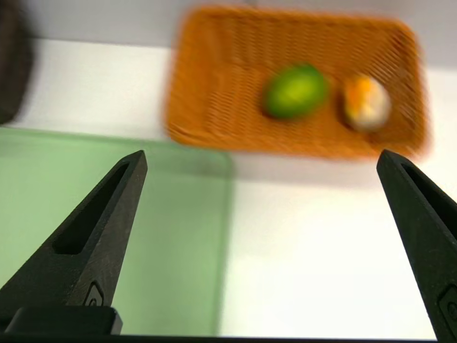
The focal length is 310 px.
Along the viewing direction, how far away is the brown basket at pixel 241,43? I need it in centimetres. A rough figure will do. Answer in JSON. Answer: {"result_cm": 43}
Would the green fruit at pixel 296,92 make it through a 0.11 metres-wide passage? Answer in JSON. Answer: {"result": true}
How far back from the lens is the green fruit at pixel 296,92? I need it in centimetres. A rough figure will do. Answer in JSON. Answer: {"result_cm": 37}
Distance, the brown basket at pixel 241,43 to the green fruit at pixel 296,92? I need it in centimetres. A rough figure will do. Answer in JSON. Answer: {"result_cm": 12}
